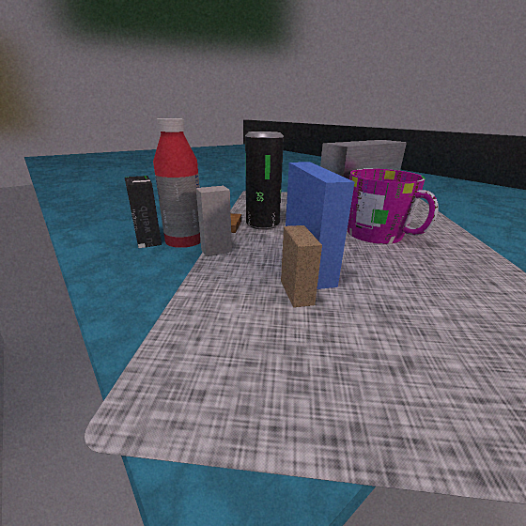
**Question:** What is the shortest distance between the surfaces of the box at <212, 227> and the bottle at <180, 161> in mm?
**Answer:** around 20mm

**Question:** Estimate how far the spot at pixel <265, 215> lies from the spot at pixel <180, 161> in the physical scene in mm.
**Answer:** around 144mm

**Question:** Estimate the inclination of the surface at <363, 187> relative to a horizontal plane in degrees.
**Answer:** around 89°

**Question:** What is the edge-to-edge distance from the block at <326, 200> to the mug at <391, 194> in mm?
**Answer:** around 74mm

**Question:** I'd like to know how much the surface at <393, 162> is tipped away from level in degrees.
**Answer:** around 90°

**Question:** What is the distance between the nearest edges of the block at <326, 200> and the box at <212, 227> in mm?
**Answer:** around 71mm

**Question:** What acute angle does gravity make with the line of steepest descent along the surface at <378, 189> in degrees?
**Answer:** around 1°

